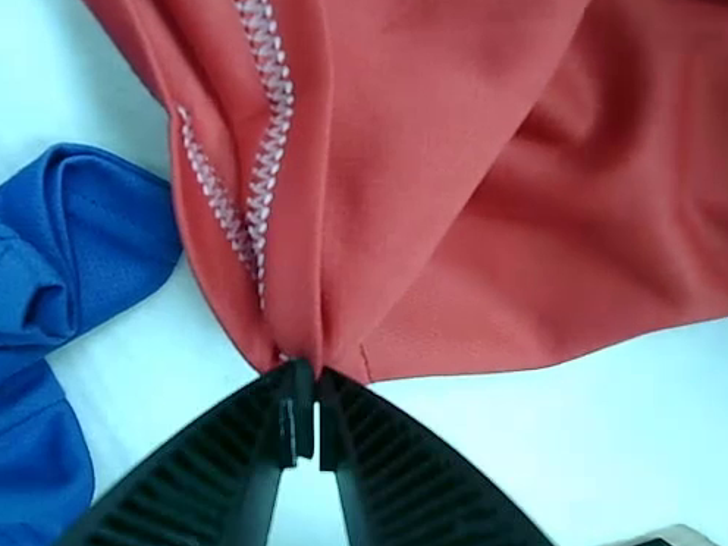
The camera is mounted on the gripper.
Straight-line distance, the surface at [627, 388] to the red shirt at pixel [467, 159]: 79 millimetres.
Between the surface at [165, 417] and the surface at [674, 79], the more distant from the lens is the surface at [165, 417].
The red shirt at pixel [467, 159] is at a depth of 150 millimetres.
